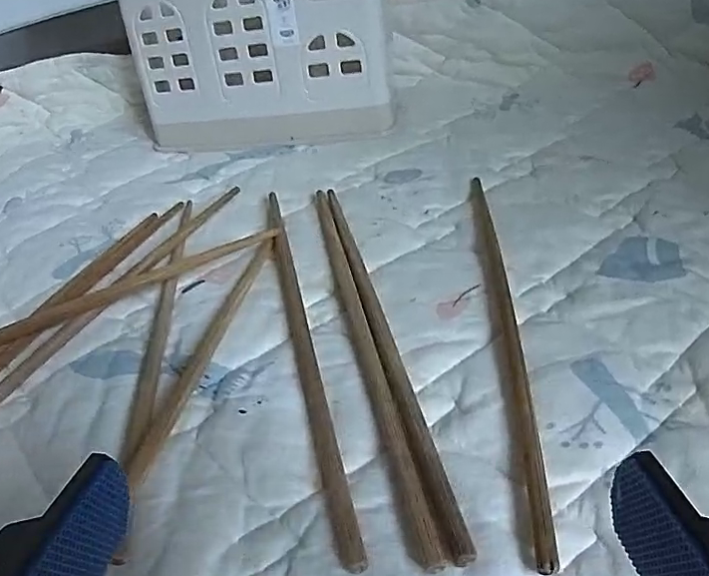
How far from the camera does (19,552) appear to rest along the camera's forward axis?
0.075 m

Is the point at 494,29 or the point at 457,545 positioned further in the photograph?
the point at 494,29

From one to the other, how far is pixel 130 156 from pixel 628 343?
395 millimetres

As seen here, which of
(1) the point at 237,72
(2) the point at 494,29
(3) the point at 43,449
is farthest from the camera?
(2) the point at 494,29

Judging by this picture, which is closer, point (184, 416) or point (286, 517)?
point (286, 517)

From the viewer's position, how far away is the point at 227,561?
18.5 centimetres

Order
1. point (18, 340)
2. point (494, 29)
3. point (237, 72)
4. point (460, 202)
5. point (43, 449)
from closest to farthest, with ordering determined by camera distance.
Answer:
point (43, 449) → point (18, 340) → point (460, 202) → point (237, 72) → point (494, 29)

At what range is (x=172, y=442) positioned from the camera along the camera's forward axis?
228 mm

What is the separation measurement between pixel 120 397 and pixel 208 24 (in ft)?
0.864

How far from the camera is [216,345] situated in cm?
26.9

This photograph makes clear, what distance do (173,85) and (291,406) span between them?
0.292 metres

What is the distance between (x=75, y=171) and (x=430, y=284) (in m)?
0.330

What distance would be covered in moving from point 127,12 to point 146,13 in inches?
0.66

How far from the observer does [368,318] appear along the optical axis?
26.6cm

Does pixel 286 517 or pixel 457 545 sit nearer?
pixel 457 545

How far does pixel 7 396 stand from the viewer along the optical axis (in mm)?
260

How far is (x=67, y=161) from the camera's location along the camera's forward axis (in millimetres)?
477

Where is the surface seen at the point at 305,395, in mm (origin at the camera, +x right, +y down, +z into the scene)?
(-19, 42, 237)

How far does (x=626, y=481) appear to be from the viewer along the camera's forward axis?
0.101m

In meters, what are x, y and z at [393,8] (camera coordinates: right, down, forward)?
(0.031, -0.226, 0.461)

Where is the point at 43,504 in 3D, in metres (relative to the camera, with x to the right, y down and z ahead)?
(-0.123, 0.085, 0.209)

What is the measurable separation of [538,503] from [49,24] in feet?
1.928

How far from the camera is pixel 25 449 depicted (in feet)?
0.762
